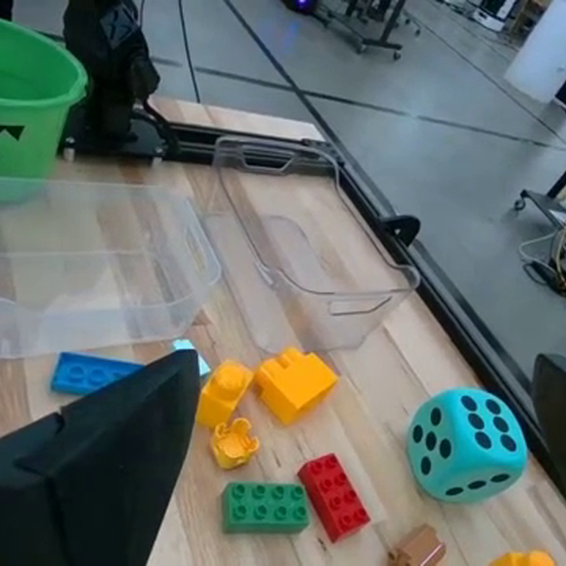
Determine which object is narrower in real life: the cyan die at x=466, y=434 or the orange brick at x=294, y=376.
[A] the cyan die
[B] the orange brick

B

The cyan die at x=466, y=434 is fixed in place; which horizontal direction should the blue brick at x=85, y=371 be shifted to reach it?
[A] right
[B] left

A

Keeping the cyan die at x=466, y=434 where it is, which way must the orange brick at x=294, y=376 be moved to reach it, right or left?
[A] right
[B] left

A

